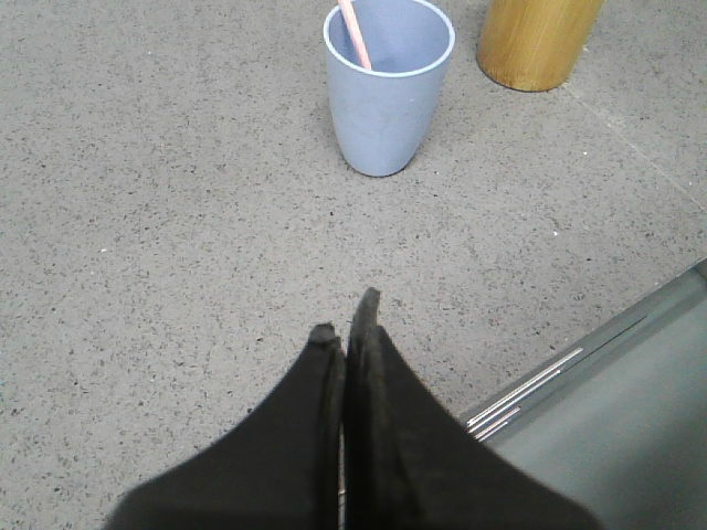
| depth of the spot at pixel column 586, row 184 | 40 cm |
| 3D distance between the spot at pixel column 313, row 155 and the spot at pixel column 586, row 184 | 20 cm |
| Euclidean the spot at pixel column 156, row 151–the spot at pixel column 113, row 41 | 14 cm |
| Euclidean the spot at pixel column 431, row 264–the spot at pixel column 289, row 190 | 11 cm |
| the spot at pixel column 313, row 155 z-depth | 41 cm |
